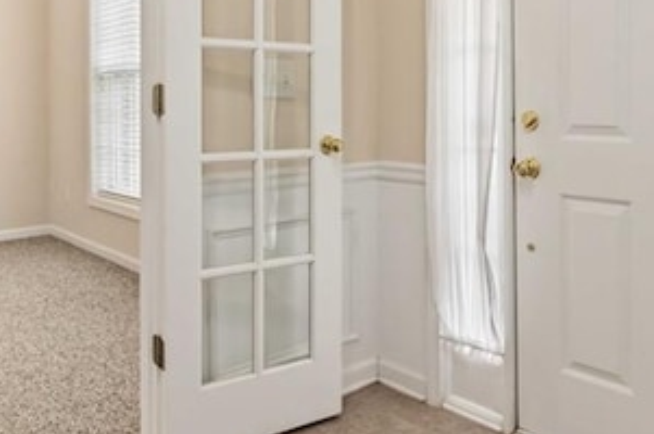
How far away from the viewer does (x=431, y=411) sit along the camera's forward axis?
2.53 m

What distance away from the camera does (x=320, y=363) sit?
2447 millimetres

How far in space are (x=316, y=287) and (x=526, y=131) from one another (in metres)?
0.92

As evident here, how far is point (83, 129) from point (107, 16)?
2.95 feet

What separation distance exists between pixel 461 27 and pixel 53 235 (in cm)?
447

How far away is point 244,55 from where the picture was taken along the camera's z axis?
2.21m

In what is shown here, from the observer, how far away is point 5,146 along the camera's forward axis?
5.52 metres

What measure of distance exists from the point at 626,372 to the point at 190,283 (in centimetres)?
135

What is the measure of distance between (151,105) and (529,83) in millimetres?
1212

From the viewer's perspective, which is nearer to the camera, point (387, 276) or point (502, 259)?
point (502, 259)

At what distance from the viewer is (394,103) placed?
261 centimetres

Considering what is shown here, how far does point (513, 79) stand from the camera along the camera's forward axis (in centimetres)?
214

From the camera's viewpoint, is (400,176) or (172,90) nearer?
(172,90)

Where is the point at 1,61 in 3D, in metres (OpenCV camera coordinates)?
(-2.61, -1.27, 5.42)

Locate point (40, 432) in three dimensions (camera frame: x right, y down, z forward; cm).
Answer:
(-98, 73, 243)

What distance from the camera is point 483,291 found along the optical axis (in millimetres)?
2366

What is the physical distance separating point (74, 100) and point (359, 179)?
3.47m

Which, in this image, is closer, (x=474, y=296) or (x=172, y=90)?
(x=172, y=90)

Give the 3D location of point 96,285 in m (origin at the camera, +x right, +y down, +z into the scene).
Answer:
(-1.44, 0.41, 4.33)

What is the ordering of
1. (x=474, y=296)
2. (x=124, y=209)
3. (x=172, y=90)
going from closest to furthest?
(x=172, y=90) < (x=474, y=296) < (x=124, y=209)

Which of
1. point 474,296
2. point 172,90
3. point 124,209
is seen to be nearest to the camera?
point 172,90

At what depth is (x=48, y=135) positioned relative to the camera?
569 cm

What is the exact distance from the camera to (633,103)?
184cm
